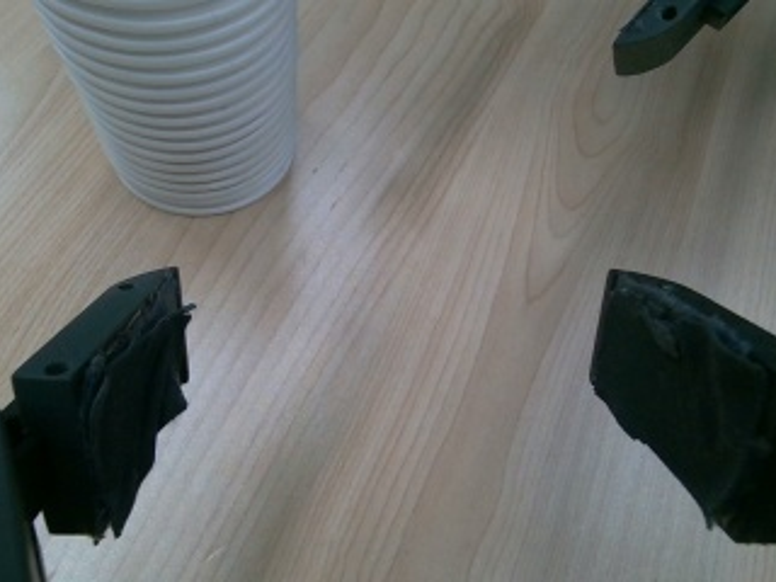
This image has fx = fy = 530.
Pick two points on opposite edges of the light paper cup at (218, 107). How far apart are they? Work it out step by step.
True size: about 6.5 cm
Opposite edges: (86, 107), (294, 107)
Apparent size = 294 - 86 = 208 px
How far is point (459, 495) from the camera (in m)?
0.161
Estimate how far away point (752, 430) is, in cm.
6.7
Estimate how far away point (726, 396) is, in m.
0.071
